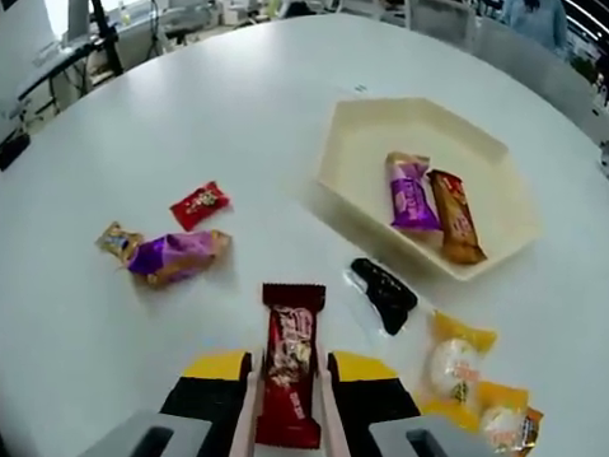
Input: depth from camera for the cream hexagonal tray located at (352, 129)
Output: around 24.9 cm
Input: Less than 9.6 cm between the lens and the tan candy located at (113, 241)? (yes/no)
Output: no
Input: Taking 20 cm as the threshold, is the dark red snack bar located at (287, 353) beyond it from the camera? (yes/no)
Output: no
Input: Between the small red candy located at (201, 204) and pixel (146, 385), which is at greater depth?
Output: the small red candy located at (201, 204)
